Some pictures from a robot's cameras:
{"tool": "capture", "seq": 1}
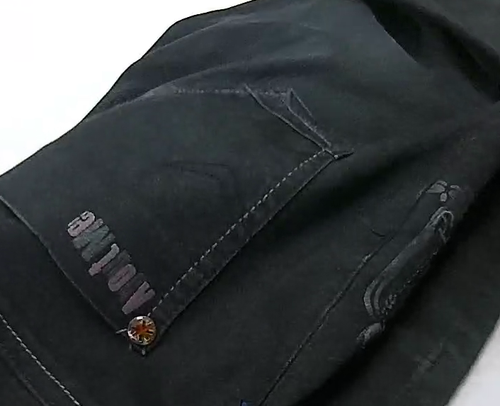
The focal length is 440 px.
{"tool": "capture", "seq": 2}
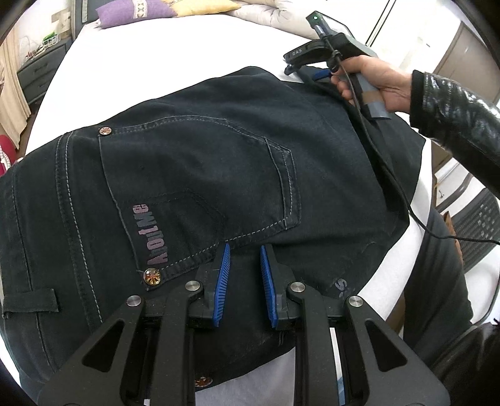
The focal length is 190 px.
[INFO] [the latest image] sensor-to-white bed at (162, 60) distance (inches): 12
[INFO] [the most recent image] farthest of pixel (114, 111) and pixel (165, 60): pixel (165, 60)
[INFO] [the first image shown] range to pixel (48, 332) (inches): 5
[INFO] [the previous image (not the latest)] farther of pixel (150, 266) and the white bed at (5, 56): white bed at (5, 56)
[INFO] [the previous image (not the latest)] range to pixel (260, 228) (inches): 6
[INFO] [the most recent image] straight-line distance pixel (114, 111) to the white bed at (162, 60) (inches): 8
